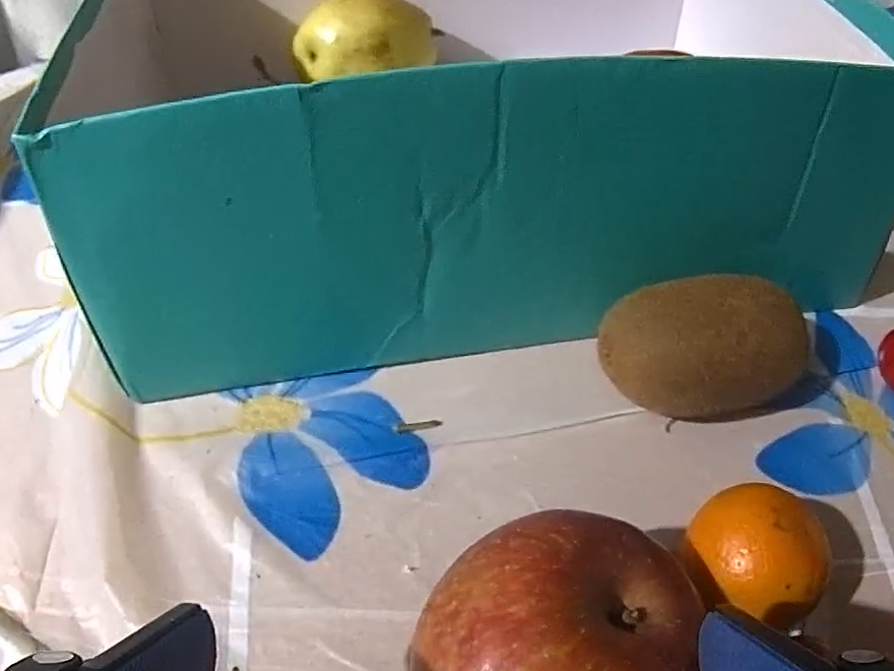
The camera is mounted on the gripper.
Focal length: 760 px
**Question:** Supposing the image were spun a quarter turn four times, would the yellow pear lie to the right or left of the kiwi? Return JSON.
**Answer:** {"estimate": "left"}

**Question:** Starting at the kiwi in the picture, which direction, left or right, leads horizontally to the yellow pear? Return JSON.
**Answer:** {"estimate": "left"}

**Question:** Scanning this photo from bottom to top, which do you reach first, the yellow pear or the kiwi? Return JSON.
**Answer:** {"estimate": "the kiwi"}

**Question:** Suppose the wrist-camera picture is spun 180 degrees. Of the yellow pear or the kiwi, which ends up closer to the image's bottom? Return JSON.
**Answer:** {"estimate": "the yellow pear"}

